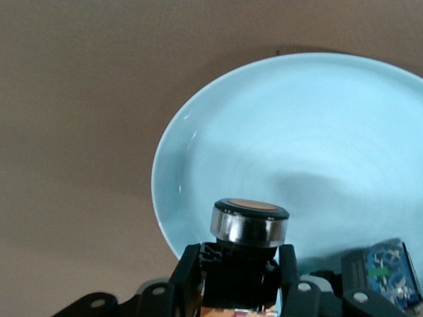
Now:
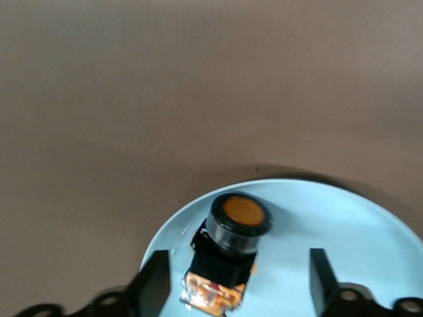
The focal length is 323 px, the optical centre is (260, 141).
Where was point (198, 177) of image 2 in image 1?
[210, 63]
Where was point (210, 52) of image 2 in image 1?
out of view
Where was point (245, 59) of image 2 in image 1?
out of view
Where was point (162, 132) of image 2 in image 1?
[163, 6]
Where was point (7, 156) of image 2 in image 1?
out of view
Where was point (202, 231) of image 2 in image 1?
moved
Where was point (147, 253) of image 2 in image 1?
[156, 155]
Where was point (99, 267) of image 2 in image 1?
[111, 178]
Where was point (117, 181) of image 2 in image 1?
[117, 75]
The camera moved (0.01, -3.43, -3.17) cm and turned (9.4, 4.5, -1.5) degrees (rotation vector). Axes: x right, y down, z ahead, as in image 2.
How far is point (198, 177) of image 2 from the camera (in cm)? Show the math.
Match in image 1: (210, 63)
Lens distortion: small
Without the rotation = (210, 63) rotated by (-9.4, -4.5, 1.5) degrees = (187, 115)
Disparity in y = 115 − 177 = -62 px
Pixels from centre = 115 − 141 = -26 px
Depth = (focal length × move down − pixels from centre × move ahead) ÷ disparity = (323 × (-3.43) − (-26) × (-3.17)) ÷ (-62) = (-1107.89 − 82.42) ÷ (-62) = -1190.31 ÷ (-62) = 19.2 cm
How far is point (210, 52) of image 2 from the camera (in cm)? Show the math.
Match in image 1: out of view, so can't triangulate
Depth by eye ≈ 17.0 cm
